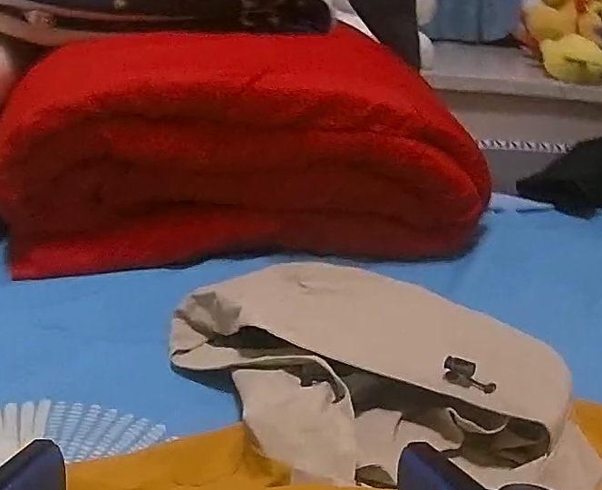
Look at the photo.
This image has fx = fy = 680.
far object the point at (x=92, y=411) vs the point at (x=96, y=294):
The point at (x=96, y=294).
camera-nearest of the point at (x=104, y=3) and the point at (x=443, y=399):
The point at (x=443, y=399).
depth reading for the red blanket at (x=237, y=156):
72.2 centimetres.
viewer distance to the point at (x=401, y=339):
53.5 centimetres.
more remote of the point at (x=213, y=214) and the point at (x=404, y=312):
The point at (x=213, y=214).
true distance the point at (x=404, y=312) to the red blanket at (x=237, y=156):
26.2 centimetres.
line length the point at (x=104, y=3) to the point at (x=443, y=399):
59.9 centimetres.
